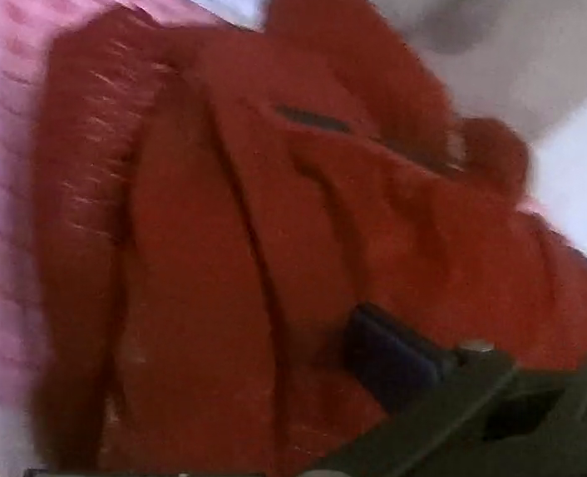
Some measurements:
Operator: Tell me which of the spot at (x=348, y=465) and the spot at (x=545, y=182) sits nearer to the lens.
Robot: the spot at (x=348, y=465)
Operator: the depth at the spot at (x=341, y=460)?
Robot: approximately 72 millimeters
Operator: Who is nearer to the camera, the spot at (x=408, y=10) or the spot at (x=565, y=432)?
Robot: the spot at (x=565, y=432)
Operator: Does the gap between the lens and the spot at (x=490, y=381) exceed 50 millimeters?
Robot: yep
